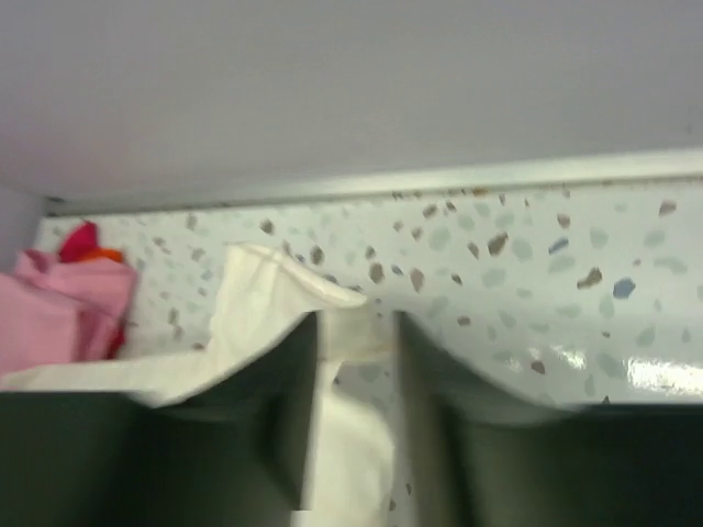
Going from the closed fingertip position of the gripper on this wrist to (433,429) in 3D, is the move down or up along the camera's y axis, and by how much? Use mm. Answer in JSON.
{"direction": "down", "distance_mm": 20}

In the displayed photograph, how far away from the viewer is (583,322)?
31.2 centimetres

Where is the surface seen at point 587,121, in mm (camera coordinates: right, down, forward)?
(152, -100, 287)

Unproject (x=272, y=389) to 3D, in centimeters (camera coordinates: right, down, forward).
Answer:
(-1.9, 2.6, 9.3)

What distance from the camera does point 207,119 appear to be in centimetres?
36.1

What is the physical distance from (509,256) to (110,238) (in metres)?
0.551

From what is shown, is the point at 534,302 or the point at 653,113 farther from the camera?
the point at 534,302

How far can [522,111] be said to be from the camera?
0.288m

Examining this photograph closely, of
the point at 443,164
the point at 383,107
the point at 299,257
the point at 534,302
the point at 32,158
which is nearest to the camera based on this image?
the point at 383,107

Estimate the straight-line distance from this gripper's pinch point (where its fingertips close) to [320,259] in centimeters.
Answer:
28.9

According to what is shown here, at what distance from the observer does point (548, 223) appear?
33.7 cm

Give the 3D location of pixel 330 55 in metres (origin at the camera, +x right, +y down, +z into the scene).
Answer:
(-0.018, -0.129, 0.258)

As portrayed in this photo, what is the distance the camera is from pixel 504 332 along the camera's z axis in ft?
1.105

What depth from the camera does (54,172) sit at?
58.1 centimetres

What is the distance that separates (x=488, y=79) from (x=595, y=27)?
0.064 metres

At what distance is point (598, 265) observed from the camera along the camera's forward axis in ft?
1.033

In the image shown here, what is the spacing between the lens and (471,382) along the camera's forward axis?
87 millimetres

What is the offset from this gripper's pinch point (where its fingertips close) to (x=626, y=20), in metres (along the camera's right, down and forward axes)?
(0.128, -0.137, 0.054)

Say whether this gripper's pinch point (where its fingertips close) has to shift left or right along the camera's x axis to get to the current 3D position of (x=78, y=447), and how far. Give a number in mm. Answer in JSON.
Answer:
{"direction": "left", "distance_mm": 23}

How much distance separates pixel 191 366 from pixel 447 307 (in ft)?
0.908

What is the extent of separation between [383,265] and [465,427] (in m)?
0.328

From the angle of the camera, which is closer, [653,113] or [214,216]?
[653,113]

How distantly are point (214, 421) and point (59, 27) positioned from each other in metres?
0.317

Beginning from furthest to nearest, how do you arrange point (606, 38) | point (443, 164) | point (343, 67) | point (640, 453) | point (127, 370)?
point (127, 370), point (443, 164), point (343, 67), point (606, 38), point (640, 453)

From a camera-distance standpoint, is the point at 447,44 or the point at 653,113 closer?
the point at 447,44

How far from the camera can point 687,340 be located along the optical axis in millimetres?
281

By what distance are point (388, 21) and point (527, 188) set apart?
0.185 m
